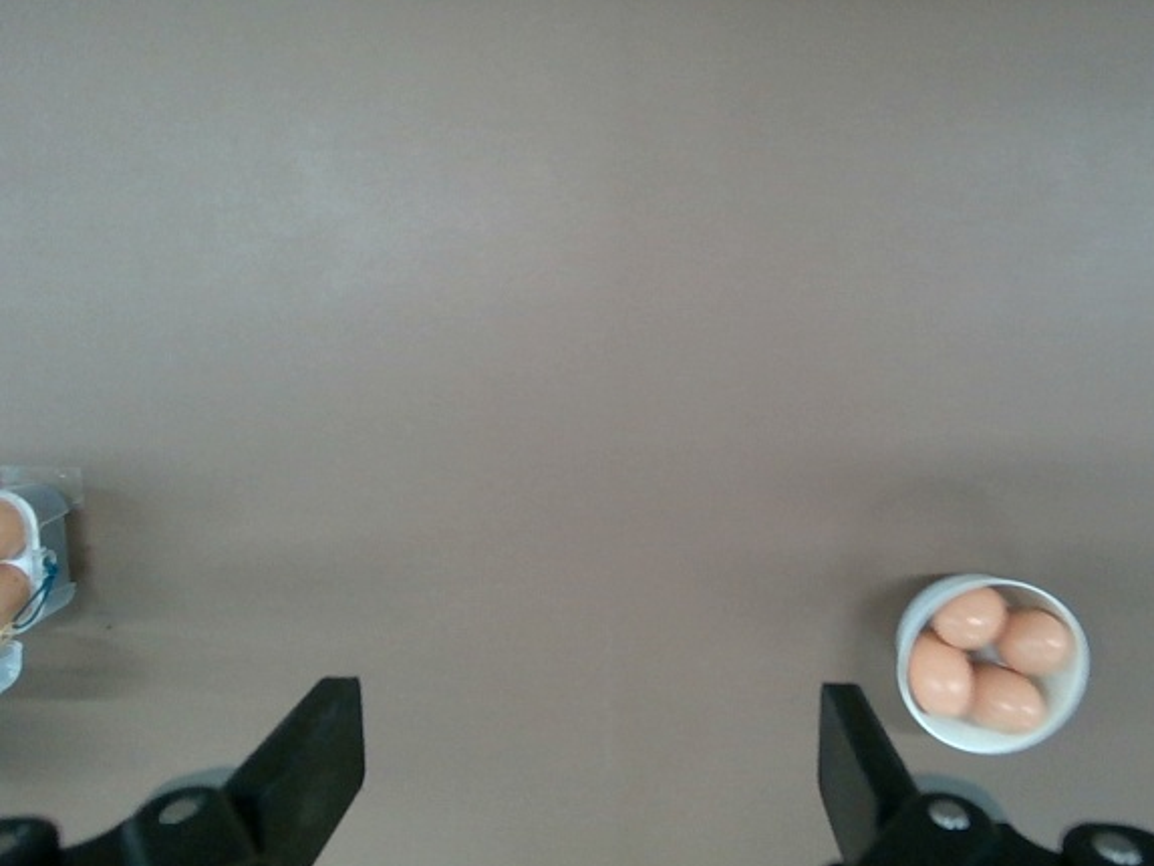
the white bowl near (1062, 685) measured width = 126 millimetres
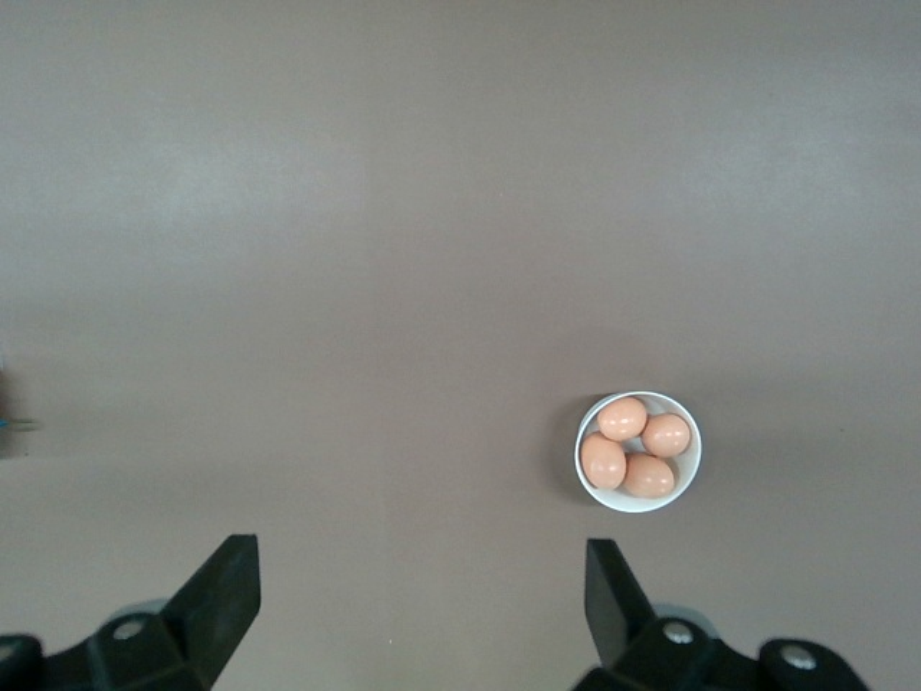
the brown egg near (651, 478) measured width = 43 millimetres
